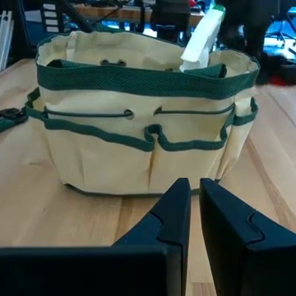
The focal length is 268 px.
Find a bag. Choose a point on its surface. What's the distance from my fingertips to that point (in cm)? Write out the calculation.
Where the fingertips would meet: at (200, 191), depth ~ 10.9 cm
Bag: at (142, 123), depth ~ 21.2 cm
Ahead = object depth - fingertip depth = 21.2 - 10.9 = 10.3 cm
Right of the fingertips ~ -3.6 cm
Down from the fingertips ~ -3.6 cm
Distance = sqrt(ahead**2 + right**2 + down**2) = sqrt(10.3**2 + (-3.6)**2 + (-3.6)**2) = 11.5 cm
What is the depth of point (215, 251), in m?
0.082
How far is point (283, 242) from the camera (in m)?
0.059
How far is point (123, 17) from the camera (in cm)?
149.7
